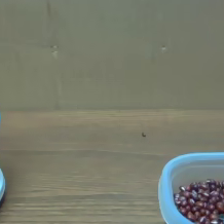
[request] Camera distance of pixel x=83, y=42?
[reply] 59.5 cm.
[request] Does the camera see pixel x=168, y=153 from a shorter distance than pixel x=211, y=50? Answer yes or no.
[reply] Yes.
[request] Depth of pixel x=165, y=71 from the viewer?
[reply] 60.4 cm.
